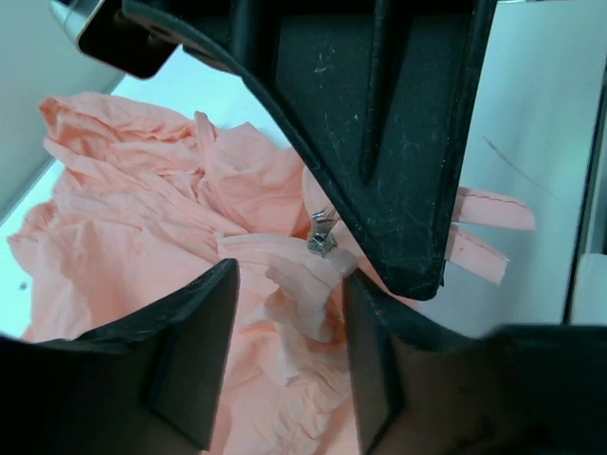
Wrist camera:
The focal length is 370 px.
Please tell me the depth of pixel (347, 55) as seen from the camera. 3.9 in.
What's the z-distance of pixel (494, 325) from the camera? 10.7 in.
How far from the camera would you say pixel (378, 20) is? 3.5 in.
